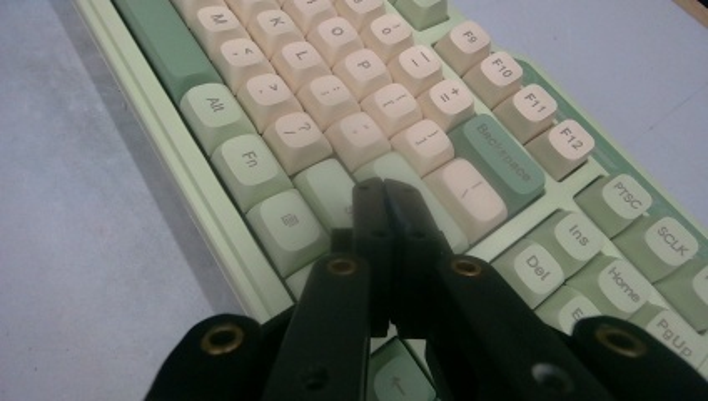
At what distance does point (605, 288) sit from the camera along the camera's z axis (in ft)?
0.364

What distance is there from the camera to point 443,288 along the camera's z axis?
0.070 metres

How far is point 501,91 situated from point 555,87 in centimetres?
3.6

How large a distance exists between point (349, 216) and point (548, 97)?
96 millimetres

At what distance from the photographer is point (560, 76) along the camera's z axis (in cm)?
21.4

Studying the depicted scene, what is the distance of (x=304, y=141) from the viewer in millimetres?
116

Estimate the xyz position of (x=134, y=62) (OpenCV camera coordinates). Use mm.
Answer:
(-77, -49, 128)

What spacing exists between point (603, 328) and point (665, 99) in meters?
0.243

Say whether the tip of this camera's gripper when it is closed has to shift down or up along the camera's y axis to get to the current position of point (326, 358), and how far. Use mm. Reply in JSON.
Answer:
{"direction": "down", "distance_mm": 16}

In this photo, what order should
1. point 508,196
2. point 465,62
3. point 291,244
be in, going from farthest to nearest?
point 465,62
point 508,196
point 291,244

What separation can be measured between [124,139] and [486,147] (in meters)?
0.133

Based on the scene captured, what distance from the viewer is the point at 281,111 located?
12.1 centimetres

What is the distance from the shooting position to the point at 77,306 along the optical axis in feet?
0.356

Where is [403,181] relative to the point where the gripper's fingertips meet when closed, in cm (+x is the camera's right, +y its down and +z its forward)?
(0.7, -1.2, 0.1)

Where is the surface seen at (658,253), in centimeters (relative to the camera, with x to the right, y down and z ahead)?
(10.0, 1.7, 11.8)

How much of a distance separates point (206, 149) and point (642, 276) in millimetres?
144

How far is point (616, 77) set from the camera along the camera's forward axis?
0.741 feet

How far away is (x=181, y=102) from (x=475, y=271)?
4.16 inches

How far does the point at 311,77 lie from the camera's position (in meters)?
0.130

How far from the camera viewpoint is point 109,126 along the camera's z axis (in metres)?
0.137

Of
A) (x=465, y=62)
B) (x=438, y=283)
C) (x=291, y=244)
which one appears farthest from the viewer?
(x=465, y=62)

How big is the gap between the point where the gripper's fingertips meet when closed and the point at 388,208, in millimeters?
24

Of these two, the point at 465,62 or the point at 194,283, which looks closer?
the point at 194,283

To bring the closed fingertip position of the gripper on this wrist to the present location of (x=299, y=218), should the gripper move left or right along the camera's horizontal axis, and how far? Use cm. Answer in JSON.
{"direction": "left", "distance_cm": 2.4}

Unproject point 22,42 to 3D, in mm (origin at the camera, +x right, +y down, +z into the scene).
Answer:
(-133, -63, 145)

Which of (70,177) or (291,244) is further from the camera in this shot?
(70,177)

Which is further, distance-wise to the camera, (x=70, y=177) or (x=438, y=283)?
(x=70, y=177)
